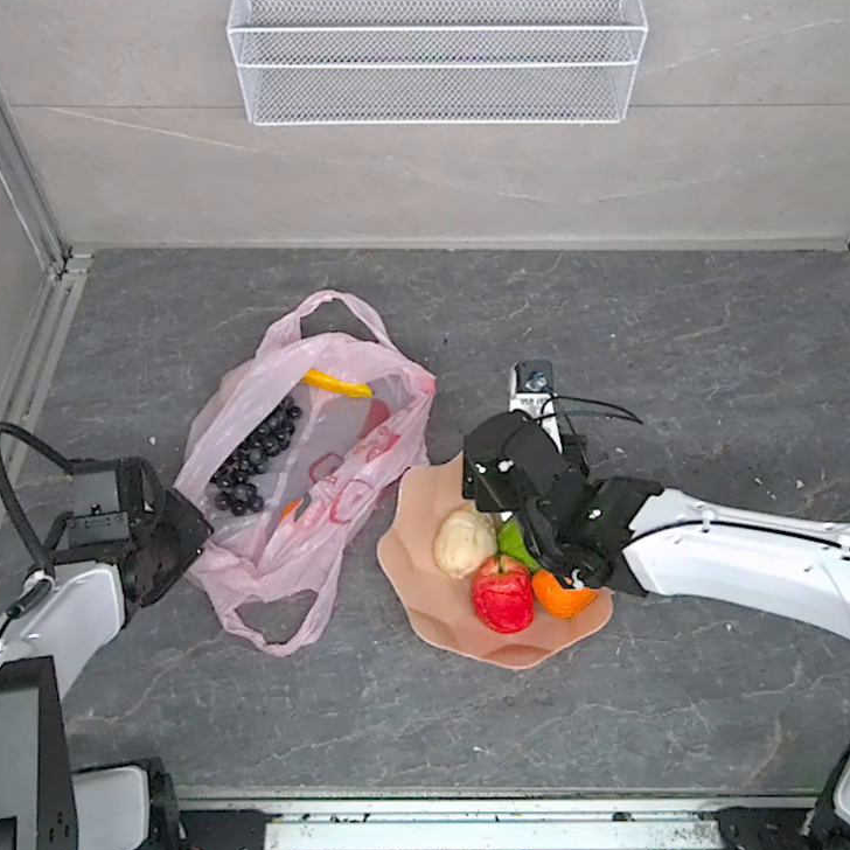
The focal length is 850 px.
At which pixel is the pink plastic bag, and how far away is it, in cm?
(306, 433), 103.6 cm
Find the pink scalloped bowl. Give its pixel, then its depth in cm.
(439, 604), 87.4 cm
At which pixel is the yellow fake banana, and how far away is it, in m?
(363, 389), 1.048 m
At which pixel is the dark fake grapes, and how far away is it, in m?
(237, 482), 0.961 m
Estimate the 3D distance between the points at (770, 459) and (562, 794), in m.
0.455
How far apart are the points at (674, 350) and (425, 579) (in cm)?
45.9
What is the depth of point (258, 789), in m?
0.793
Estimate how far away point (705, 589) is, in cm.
58.6
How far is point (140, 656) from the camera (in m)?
0.868
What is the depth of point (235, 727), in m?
0.825
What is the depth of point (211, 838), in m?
0.759
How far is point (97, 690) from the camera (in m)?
0.848
